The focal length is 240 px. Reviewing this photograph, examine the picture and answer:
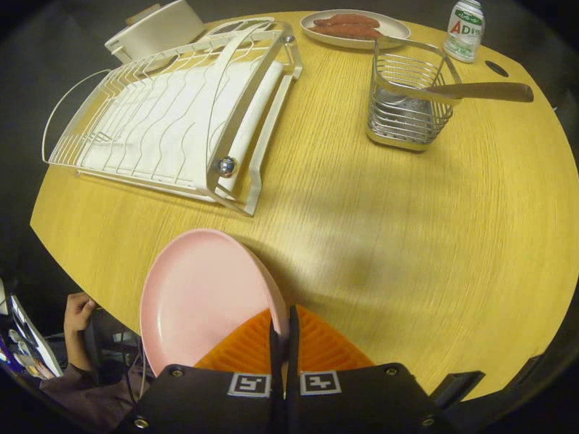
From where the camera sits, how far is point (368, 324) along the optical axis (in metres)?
0.182

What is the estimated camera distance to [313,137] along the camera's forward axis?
0.244m

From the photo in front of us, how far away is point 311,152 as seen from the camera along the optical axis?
9.44 inches

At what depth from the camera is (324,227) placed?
21.5cm

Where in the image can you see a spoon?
(481, 91)

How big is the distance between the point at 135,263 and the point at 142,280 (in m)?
0.027

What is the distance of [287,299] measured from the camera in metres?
0.202

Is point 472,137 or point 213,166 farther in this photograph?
point 472,137

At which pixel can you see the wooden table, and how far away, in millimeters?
(394, 237), 200 millimeters

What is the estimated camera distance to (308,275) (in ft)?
0.673

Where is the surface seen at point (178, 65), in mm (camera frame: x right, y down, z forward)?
(-227, -359, 355)

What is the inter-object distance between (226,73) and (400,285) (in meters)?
0.380

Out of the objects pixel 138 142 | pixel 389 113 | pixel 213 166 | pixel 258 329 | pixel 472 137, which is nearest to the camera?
pixel 258 329

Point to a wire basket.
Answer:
(409, 103)

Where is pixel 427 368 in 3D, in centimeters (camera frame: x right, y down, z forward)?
(13.4, 16.7, 15.4)

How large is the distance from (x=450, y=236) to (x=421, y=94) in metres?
0.147

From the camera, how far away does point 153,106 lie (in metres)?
0.309

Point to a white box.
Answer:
(154, 30)

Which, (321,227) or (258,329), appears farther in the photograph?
(321,227)

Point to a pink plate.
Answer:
(198, 295)

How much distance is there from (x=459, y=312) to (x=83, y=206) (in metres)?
0.556

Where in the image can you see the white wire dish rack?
[176,121]

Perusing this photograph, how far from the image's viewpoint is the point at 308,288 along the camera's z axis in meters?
0.202
